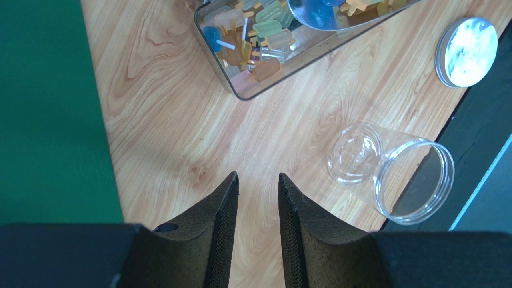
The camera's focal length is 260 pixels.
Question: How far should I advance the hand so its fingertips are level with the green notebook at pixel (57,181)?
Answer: 1.8 inches

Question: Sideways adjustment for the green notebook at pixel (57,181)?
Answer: 7.4 inches to the left

